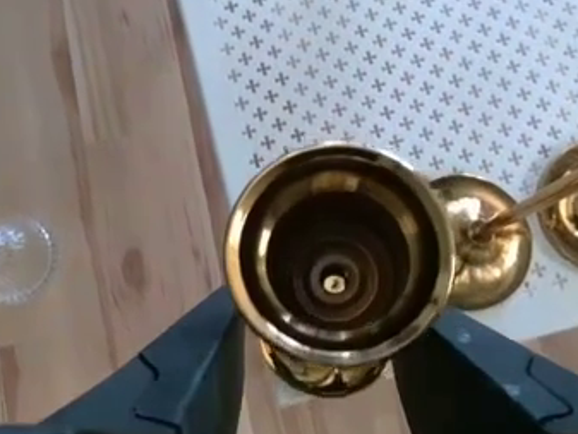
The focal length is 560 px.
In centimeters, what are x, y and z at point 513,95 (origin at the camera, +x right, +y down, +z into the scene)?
(11.7, -6.4, 29.2)

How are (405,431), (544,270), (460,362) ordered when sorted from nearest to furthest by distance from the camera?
(460,362), (544,270), (405,431)

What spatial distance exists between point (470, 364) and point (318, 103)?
0.231m

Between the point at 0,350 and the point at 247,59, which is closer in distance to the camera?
the point at 247,59

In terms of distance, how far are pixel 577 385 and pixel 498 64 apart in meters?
0.261

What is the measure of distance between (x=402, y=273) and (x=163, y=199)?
0.364 meters

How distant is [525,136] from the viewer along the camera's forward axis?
0.944 feet

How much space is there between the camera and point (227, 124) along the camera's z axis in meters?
0.287

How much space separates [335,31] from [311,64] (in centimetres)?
2.3

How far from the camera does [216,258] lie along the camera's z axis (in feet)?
1.408

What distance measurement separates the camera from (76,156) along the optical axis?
0.443m

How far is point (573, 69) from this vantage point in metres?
0.295

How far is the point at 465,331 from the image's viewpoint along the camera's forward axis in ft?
0.272

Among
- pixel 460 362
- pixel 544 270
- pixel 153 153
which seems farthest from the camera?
pixel 153 153

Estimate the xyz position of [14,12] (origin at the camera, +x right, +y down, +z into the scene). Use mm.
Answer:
(-236, -176, 466)

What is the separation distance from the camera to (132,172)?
441mm

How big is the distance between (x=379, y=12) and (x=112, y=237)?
0.261 metres

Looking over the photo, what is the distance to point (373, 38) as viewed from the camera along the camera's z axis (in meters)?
0.297

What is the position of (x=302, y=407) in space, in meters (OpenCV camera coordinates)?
(0.010, 0.139, 0.408)

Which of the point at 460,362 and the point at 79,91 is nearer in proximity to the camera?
the point at 460,362

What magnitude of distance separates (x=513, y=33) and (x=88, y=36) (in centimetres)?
33.8

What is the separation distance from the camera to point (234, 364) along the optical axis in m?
0.092

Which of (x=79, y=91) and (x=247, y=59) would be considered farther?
(x=79, y=91)
